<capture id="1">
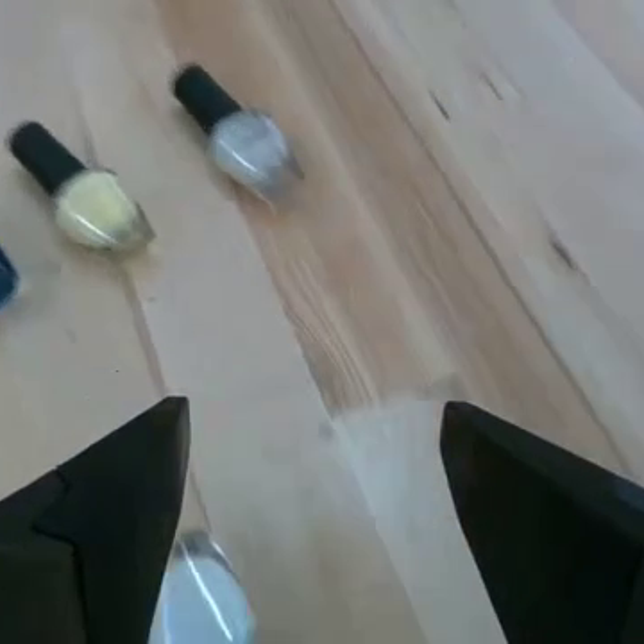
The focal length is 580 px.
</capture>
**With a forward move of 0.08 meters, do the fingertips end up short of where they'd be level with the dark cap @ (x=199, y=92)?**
Yes.

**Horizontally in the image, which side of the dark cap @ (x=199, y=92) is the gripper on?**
Right.

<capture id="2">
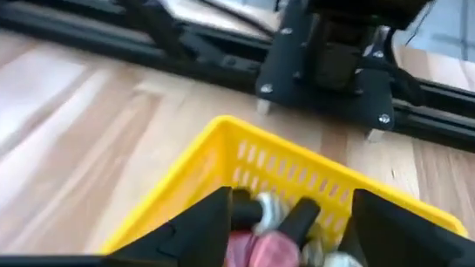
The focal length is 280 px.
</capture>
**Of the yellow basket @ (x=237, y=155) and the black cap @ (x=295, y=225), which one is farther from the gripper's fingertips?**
The yellow basket.

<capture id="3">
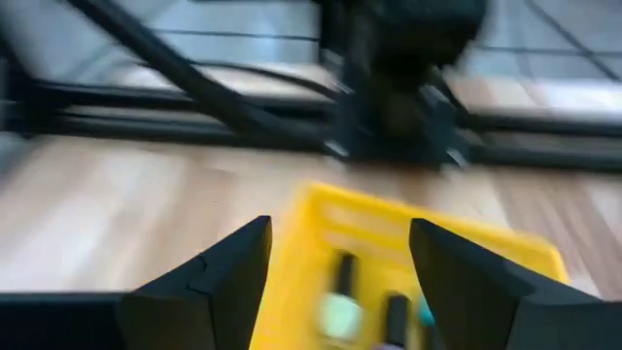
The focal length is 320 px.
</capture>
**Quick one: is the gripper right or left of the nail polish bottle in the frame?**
Left.

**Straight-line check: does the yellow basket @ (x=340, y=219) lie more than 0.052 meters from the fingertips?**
Yes.

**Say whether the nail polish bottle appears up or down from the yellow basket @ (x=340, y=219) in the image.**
Down.

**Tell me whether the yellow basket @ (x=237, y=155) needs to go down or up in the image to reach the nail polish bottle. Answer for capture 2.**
Down.

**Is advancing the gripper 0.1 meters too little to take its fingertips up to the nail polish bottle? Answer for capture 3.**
No.

